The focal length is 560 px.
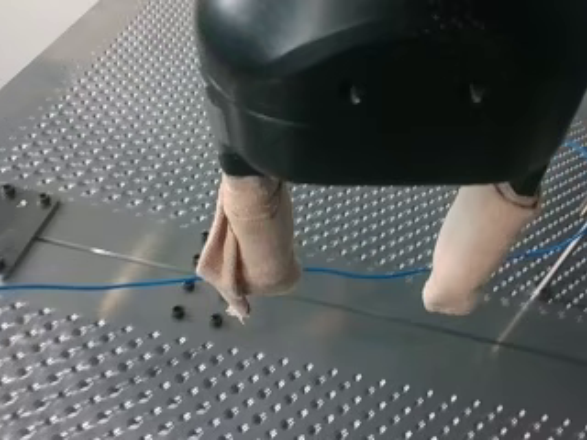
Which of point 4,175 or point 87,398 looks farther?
point 4,175

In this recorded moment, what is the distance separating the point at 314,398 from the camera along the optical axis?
0.413m

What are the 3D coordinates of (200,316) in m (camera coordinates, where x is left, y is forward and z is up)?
(0.074, 0.449, -0.077)

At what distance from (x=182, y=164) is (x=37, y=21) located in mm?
1281

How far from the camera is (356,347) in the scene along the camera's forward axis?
45.7 centimetres

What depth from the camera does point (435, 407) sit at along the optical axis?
42.7 cm

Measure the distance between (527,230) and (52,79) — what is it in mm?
569

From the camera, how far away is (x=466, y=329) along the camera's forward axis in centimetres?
49.8

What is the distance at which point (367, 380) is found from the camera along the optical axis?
43.5 centimetres

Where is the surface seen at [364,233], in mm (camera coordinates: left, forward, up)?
(-73, 569, -14)

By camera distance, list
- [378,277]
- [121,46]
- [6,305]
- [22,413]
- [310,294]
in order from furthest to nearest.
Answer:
[121,46] → [378,277] → [310,294] → [6,305] → [22,413]

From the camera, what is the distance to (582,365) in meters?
0.492

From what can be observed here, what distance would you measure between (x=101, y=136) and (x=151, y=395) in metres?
0.308

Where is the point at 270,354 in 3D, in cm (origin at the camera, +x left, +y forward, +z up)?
(1.8, 43.5, -10.5)

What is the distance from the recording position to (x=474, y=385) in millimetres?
451

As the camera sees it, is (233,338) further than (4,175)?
No

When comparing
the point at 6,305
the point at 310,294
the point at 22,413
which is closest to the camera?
the point at 22,413

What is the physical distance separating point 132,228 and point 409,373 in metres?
0.272

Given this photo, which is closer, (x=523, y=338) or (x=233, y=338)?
(x=233, y=338)

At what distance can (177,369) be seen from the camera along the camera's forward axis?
410 mm

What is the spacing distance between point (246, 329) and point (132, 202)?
17.4cm

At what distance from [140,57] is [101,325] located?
422 mm

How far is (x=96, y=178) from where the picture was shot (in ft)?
1.796
